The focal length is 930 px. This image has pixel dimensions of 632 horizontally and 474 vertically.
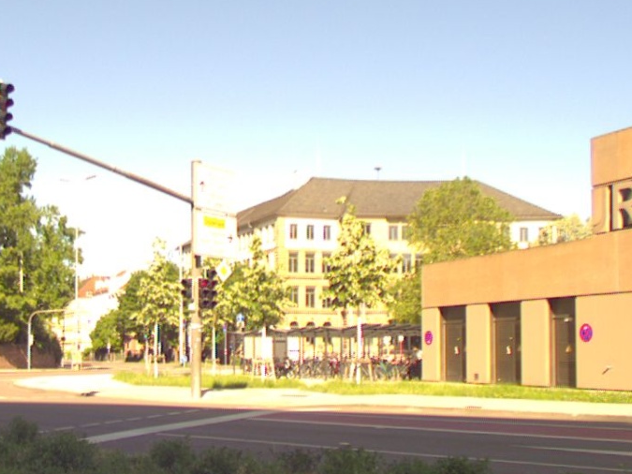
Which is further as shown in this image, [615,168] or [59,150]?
[615,168]

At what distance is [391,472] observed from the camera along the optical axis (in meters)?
7.81

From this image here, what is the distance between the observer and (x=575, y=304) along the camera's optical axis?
31769 millimetres

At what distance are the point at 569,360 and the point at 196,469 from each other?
81.4 feet

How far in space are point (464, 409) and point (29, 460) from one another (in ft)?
42.3

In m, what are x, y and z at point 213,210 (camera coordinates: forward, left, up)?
(25.25, 2.78, 0.71)

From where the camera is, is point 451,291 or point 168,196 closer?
point 168,196

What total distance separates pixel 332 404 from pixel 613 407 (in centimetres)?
585

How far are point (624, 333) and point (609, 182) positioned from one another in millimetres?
4452

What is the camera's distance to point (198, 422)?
1645 cm

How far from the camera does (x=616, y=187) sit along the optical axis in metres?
30.2

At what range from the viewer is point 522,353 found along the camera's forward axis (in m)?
34.1

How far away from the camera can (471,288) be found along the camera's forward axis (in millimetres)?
35910

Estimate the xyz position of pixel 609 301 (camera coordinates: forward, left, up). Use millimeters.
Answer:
(30129, -8417, -1941)

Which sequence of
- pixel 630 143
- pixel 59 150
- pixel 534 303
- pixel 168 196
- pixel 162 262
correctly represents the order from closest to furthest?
pixel 59 150 < pixel 168 196 < pixel 630 143 < pixel 534 303 < pixel 162 262

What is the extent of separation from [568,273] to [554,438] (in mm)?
17786

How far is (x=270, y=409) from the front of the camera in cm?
2050

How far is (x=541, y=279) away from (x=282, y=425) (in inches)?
729

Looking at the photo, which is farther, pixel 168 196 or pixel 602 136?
pixel 602 136

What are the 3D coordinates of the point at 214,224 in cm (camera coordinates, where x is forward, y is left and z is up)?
(2522, 276, 34)

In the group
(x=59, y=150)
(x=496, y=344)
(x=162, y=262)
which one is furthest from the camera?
(x=162, y=262)

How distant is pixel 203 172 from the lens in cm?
2494

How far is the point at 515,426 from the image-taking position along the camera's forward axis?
16.2 meters
